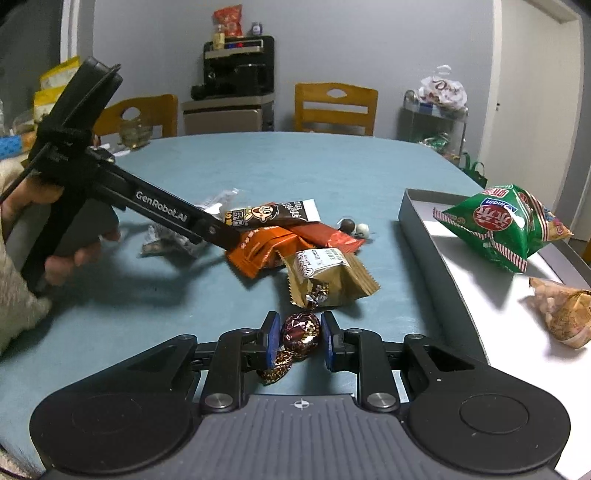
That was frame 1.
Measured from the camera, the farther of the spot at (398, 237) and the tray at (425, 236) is the spot at (398, 237).
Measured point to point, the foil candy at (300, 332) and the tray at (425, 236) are 13.6 centimetres apart.
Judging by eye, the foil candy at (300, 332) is 14.0 centimetres from the camera.
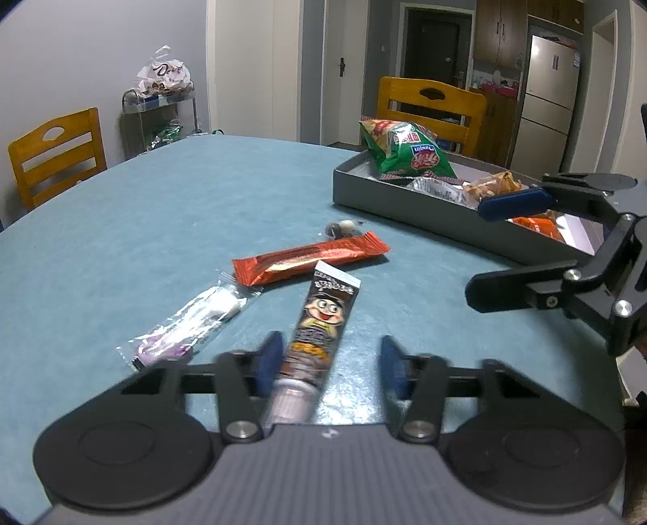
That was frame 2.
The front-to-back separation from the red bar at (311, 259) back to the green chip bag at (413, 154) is 10.1 centimetres.
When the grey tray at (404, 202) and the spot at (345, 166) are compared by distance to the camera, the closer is the grey tray at (404, 202).
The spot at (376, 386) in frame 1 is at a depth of 6.3 centimetres.
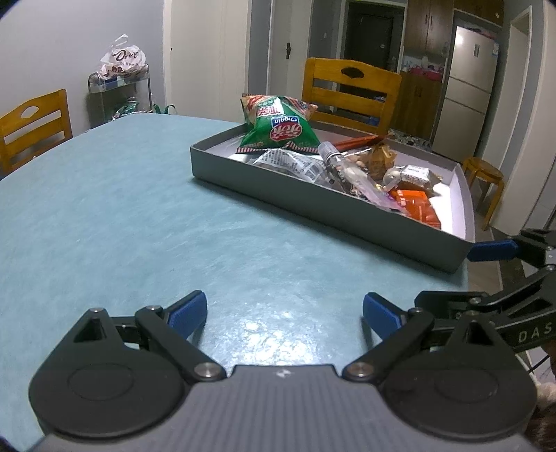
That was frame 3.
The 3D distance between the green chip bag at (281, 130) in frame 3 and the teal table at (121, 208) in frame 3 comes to 20.2 centimetres.
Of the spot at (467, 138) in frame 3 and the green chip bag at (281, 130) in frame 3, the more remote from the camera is the spot at (467, 138) in frame 3.
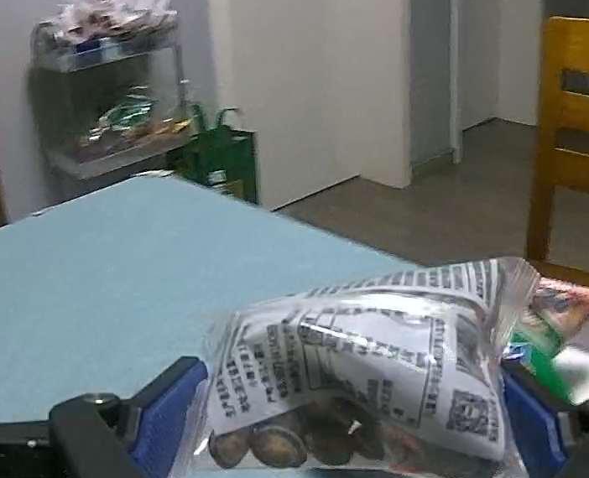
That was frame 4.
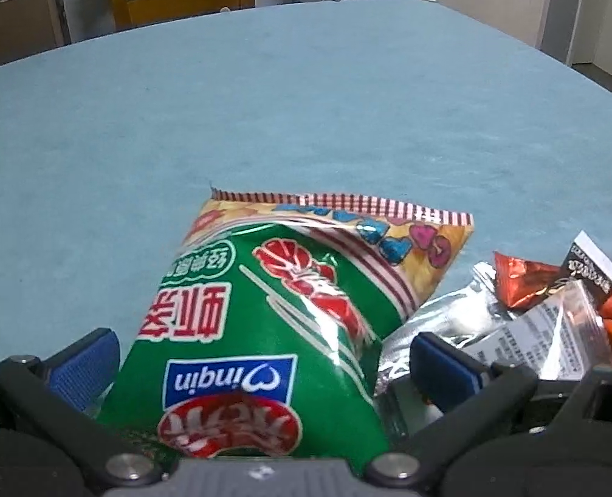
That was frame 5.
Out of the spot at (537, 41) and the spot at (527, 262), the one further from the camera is the spot at (537, 41).
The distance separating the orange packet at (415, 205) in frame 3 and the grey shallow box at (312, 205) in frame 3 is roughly 10.4 centimetres.
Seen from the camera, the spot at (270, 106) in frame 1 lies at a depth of 133.7 centimetres.
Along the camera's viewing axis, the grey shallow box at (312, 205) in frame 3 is 22.5 centimetres out.
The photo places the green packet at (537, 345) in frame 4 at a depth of 31.9 centimetres.
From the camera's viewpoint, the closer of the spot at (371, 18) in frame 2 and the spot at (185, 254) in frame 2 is the spot at (185, 254) in frame 2.
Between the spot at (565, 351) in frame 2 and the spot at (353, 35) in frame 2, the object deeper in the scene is the spot at (353, 35) in frame 2.
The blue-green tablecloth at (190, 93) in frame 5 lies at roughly 34.8 centimetres from the camera.
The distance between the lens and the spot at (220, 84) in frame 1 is 129.5 centimetres.
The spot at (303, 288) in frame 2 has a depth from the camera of 21.3 centimetres.
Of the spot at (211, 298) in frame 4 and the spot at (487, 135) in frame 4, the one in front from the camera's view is the spot at (211, 298) in frame 4.
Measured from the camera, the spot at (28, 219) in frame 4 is 67.5 centimetres away.
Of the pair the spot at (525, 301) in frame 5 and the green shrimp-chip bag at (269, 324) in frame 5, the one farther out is the spot at (525, 301) in frame 5.
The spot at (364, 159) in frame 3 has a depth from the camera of 28.7 centimetres.
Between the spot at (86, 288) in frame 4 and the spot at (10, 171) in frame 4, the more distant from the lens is the spot at (10, 171) in frame 4.
